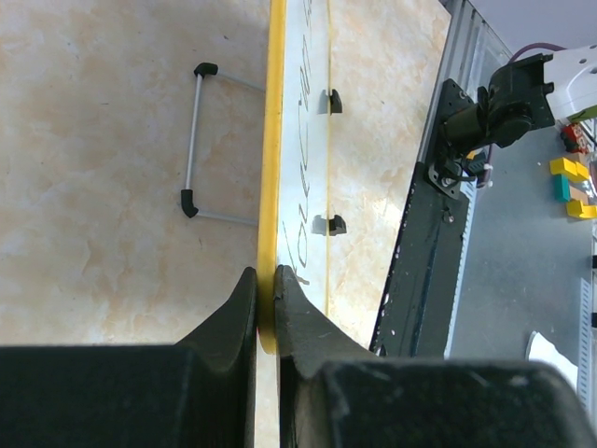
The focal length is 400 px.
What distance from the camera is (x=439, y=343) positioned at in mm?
524

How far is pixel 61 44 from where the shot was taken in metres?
0.32

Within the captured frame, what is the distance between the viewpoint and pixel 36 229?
11.21 inches

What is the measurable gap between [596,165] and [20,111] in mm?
1013

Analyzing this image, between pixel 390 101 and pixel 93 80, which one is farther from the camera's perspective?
pixel 390 101

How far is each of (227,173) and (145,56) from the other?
0.13m

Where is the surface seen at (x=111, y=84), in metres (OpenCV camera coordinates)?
(-0.163, -0.121, 0.338)

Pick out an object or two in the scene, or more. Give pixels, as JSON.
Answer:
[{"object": "wire stand", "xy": [193, 140]}]

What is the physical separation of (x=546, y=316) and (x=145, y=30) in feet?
2.39

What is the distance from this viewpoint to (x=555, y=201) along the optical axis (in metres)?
0.80

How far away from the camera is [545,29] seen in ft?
2.54

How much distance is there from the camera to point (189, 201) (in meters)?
0.36

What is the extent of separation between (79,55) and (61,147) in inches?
3.37

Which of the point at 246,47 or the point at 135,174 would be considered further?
the point at 246,47

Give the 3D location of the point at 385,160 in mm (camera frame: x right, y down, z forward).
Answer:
(113, -84, 539)

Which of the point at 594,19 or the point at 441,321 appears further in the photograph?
the point at 594,19

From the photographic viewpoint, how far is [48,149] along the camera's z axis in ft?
0.98

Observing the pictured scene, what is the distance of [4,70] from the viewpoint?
291 millimetres
